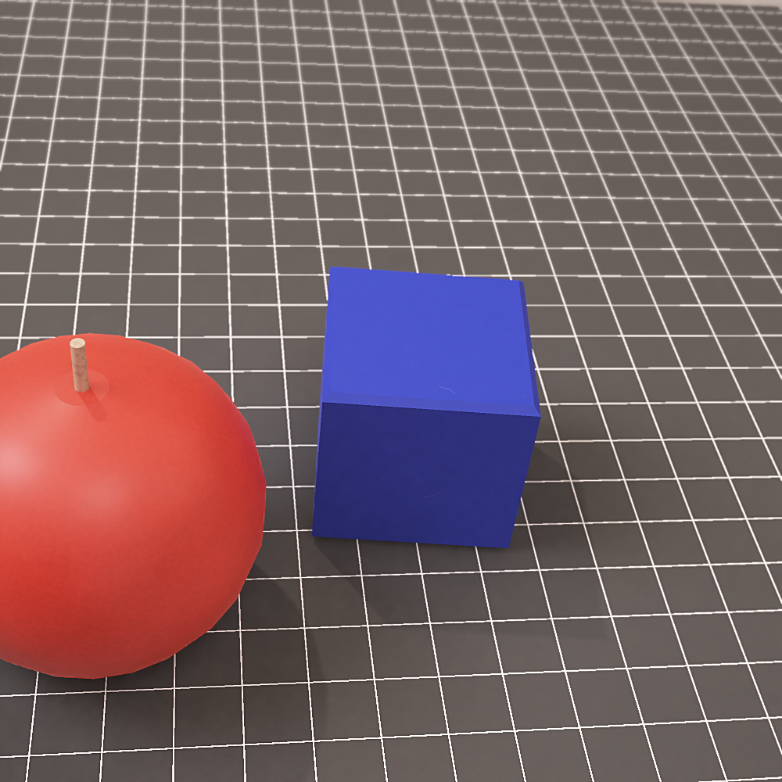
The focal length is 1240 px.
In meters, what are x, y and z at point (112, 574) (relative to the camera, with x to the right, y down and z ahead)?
(-0.046, 0.031, 0.207)

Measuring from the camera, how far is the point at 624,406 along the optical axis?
1.034ft

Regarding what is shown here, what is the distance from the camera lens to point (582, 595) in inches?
10.59

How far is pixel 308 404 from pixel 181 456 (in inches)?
3.66

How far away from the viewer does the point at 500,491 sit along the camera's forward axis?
0.262m

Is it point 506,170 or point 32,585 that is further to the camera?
point 506,170

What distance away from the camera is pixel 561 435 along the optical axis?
305mm

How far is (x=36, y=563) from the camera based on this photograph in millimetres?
204

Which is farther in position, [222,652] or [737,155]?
[737,155]

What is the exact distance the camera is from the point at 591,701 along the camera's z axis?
249 millimetres

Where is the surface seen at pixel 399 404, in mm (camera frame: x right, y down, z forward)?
(2, 3, 246)

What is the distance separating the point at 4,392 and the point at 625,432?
15.6 cm

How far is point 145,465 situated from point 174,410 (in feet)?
0.043

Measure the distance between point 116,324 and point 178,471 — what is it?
0.385ft

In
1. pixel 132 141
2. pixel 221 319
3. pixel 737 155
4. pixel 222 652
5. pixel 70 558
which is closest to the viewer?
pixel 70 558

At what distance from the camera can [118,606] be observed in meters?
0.209

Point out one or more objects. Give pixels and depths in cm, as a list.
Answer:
- cube (424, 408): 24.6 cm

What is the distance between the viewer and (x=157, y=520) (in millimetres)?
208
